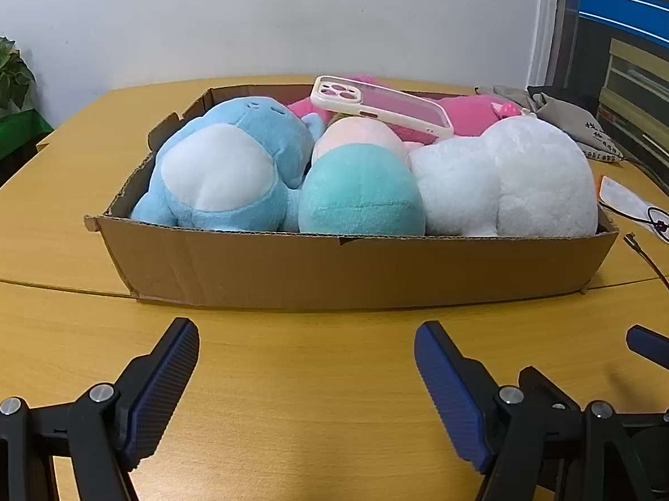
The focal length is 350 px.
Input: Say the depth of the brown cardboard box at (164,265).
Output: That's 23.1 cm.
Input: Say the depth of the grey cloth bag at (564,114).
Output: That's 60.3 cm.
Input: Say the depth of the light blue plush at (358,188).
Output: That's 21.8 cm.
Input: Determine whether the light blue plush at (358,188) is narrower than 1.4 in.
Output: no
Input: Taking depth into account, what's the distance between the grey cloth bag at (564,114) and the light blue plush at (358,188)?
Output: About 72.6 cm apart.
